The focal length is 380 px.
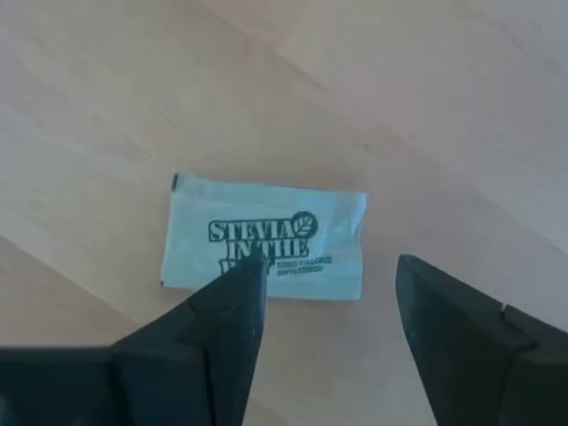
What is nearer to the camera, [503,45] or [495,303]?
[495,303]

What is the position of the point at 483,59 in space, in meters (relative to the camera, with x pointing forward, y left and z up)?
(0.122, -0.065, 0.050)

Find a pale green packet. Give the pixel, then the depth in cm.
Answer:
[266,241], 12.1 cm

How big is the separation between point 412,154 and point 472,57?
0.122 feet

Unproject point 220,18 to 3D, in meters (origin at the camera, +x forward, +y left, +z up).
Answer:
(0.120, 0.020, 0.061)

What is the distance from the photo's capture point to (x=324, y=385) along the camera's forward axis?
125 millimetres

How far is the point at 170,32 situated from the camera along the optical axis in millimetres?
120

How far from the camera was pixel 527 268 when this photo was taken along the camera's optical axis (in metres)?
0.122

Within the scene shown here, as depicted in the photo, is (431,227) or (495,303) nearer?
(495,303)

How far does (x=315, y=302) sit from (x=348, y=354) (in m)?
0.020

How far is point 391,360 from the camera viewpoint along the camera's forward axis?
0.408 ft

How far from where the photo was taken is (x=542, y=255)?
0.401 feet

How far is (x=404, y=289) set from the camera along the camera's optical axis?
97 mm

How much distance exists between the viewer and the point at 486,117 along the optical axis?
0.123 metres

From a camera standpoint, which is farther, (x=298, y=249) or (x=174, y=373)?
(x=298, y=249)

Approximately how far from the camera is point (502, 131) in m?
0.123

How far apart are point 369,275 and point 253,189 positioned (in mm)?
46

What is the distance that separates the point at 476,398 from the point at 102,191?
112 mm
